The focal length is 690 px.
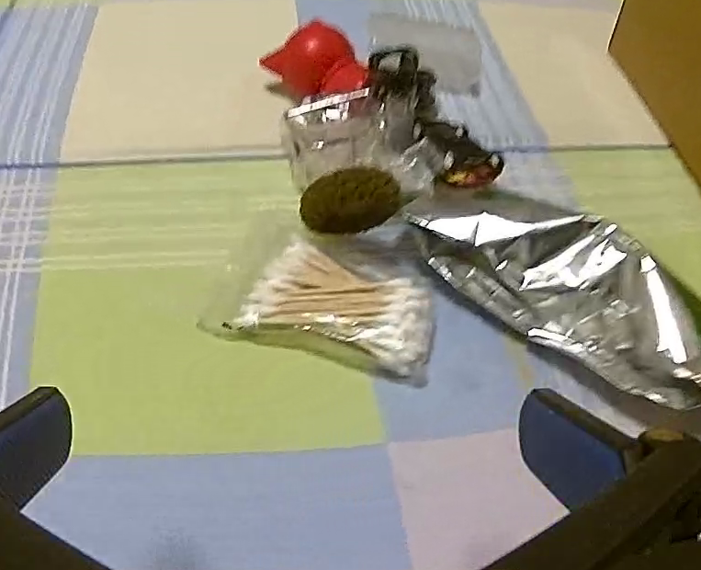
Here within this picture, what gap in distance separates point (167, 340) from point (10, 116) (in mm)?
189

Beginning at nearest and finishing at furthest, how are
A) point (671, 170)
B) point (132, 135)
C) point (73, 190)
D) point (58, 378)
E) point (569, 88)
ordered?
point (58, 378) → point (73, 190) → point (132, 135) → point (671, 170) → point (569, 88)

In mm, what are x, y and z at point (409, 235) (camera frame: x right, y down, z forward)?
(30, -25, 344)

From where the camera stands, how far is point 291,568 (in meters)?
0.238

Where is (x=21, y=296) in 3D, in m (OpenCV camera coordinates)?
(-0.152, 0.007, 0.295)

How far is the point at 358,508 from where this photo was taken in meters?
0.258

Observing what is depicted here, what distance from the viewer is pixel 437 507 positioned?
0.859 ft

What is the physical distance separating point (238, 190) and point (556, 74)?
25.3 cm

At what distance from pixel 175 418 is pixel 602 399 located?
0.189 m

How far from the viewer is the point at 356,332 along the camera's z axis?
291mm

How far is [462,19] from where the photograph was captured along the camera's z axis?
48.9 cm

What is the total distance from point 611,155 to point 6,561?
0.420 m

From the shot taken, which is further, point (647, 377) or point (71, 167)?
point (71, 167)

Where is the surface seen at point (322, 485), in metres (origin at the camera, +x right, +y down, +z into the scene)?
(-0.010, 0.079, 0.262)

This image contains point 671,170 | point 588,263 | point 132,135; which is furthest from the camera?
point 671,170

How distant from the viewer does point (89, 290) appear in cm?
30.3

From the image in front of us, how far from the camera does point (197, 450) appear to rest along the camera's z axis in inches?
10.37

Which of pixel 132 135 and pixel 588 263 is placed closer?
pixel 588 263

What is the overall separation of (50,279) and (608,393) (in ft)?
0.876

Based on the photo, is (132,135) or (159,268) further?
(132,135)

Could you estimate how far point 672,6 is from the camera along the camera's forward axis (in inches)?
15.74

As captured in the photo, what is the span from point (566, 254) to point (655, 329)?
0.179ft

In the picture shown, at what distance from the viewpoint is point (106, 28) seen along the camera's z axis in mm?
431
